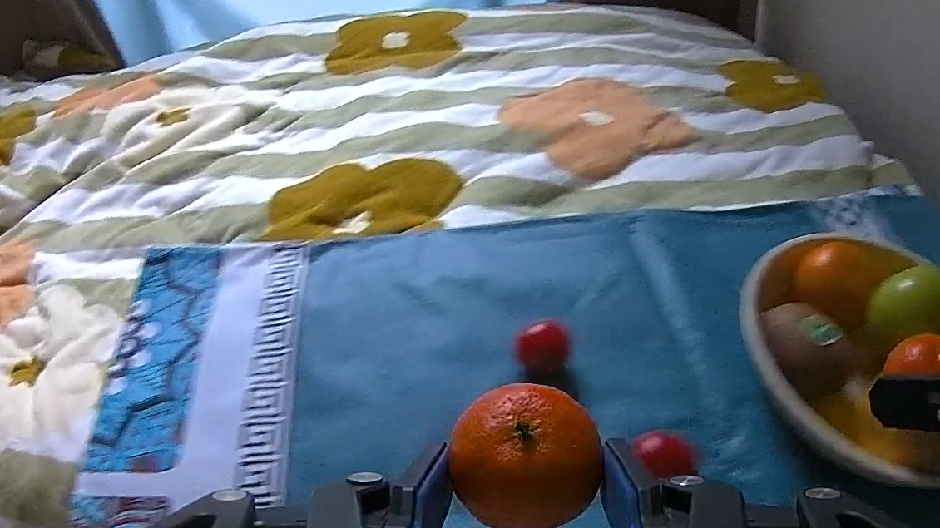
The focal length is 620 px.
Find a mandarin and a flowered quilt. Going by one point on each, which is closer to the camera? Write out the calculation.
Mandarin: at (524, 459), depth ≈ 13.5 cm
Flowered quilt: at (373, 130), depth ≈ 88.9 cm
Depths: 13.5 < 88.9
Answer: mandarin
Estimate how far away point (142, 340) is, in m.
0.352
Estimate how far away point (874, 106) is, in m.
1.089
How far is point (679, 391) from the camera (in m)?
0.344
